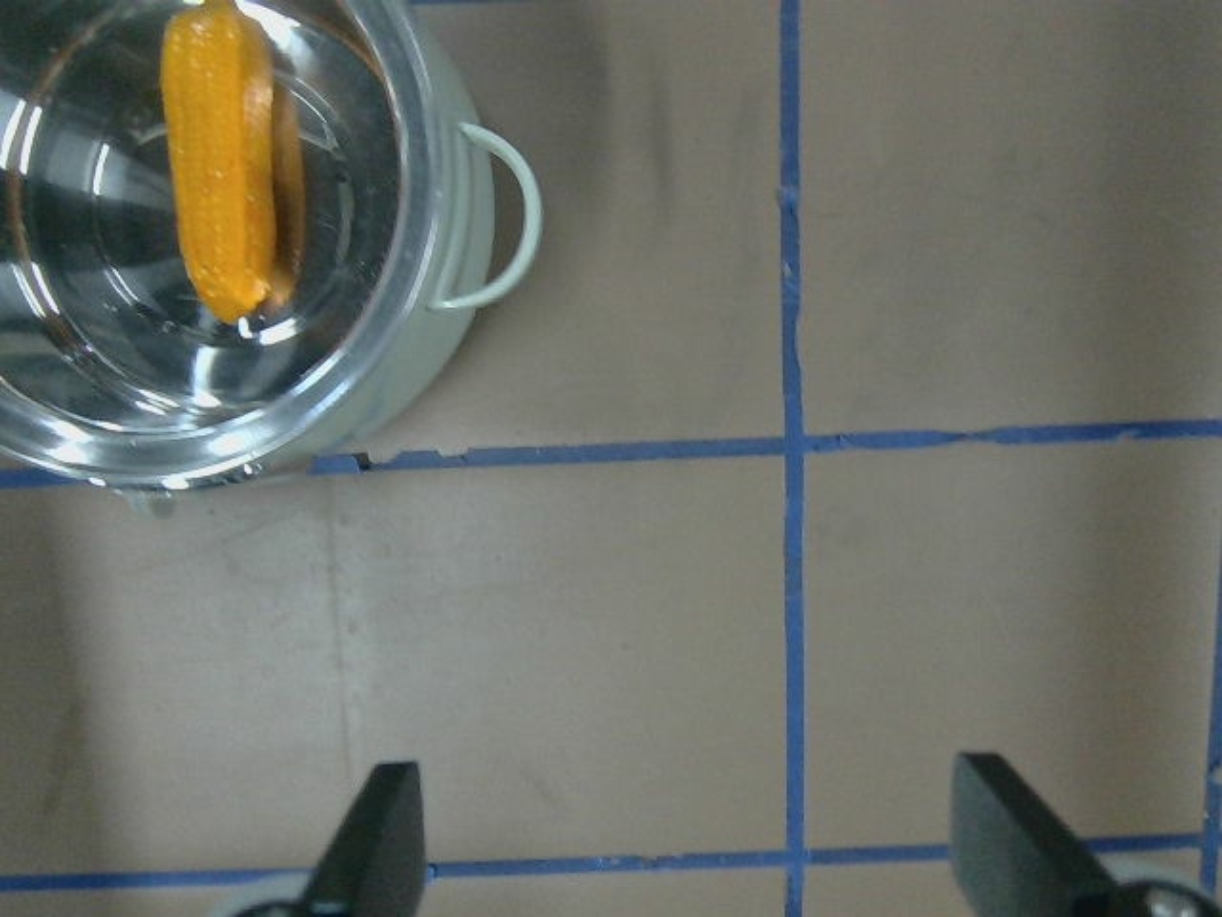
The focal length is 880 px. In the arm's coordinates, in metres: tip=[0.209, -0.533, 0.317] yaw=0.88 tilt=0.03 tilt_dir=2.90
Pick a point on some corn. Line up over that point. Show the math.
Corn: at (224, 163)
Going straight down, the gripper lands at: (648, 529)
Offset right in the image ≈ -0.179 m
Offset up in the image ≈ 0.171 m
Image right, in the arm's axes = (cos(yaw), sin(yaw)) = (cos(0.88), sin(0.88)) = (0.637, 0.771)
Image up, in the arm's axes = (-sin(yaw), cos(yaw)) = (-0.771, 0.637)
Move = offset right × image right + offset up × image up = -0.179 × (0.637, 0.771) + 0.171 × (-0.771, 0.637) = (-0.246, -0.029) m
Goal = tip + move = (0.209, -0.533) + (-0.246, -0.029) = (-0.037, -0.562) m
Distance to move = √((-0.246)² + (-0.029)²) = 0.248 m
Lined up before the move (within 0.02 m)? 0.248 ≥ 0.02, so no
